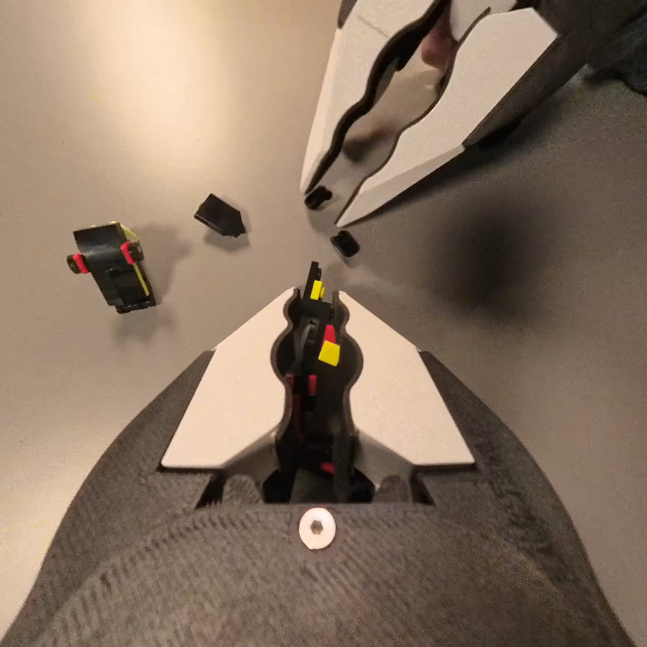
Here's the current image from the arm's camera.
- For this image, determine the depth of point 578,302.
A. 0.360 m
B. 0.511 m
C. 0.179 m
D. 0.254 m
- C. 0.179 m
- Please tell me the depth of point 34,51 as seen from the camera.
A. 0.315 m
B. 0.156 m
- B. 0.156 m
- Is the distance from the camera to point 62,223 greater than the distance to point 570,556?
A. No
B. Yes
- B. Yes
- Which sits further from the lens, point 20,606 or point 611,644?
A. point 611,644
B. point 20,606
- B. point 20,606
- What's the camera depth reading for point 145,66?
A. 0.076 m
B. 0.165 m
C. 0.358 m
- B. 0.165 m
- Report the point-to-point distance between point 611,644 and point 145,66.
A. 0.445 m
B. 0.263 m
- B. 0.263 m
